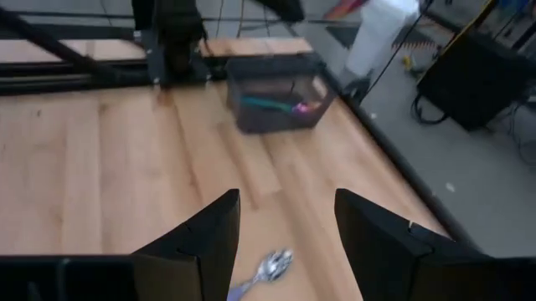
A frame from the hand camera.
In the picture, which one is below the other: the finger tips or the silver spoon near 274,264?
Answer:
The silver spoon near 274,264
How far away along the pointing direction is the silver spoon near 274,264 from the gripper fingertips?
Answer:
Approximately 191 millimeters
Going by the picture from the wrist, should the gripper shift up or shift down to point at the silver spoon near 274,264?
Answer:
Down
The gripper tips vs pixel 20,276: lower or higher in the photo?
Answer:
Higher
